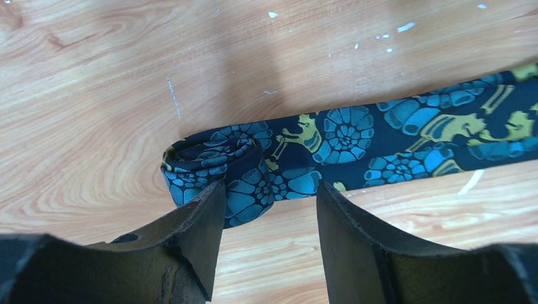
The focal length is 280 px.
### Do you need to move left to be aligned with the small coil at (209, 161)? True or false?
true

